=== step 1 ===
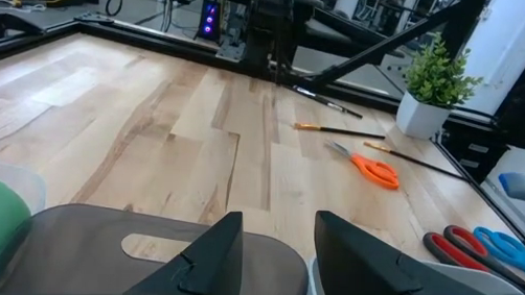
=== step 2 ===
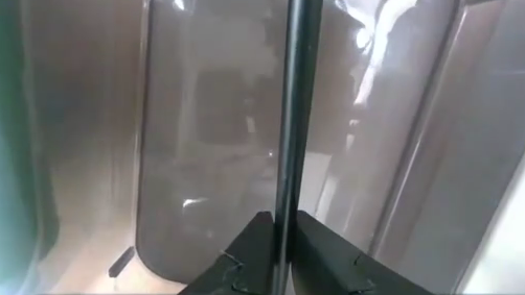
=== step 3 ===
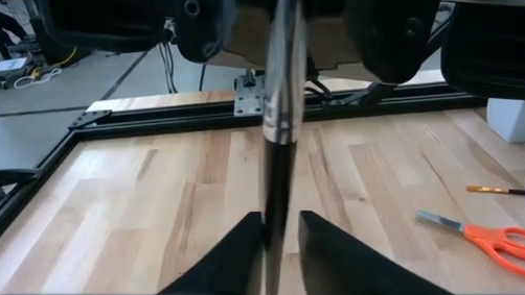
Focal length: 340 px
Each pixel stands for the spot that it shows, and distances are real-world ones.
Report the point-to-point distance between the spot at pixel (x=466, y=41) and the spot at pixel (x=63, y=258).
~0.406 m.

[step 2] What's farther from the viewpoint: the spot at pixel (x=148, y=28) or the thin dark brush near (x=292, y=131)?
The spot at pixel (x=148, y=28).

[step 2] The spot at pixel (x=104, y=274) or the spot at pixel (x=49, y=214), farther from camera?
The spot at pixel (x=104, y=274).

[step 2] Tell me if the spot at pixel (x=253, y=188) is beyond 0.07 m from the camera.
Yes.

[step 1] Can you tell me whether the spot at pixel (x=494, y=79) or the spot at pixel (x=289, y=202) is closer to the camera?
The spot at pixel (x=289, y=202).

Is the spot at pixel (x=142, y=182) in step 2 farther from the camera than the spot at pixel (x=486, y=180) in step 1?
No.

